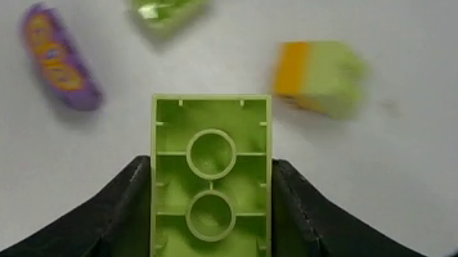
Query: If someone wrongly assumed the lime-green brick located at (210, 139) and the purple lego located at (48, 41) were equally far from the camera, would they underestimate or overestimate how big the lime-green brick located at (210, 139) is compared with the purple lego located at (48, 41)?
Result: overestimate
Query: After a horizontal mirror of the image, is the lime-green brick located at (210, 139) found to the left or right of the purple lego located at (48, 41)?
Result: left
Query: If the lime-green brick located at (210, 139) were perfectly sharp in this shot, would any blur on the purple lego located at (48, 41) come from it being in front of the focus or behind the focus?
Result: behind the focus
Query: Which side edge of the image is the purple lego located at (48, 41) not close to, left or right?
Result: right
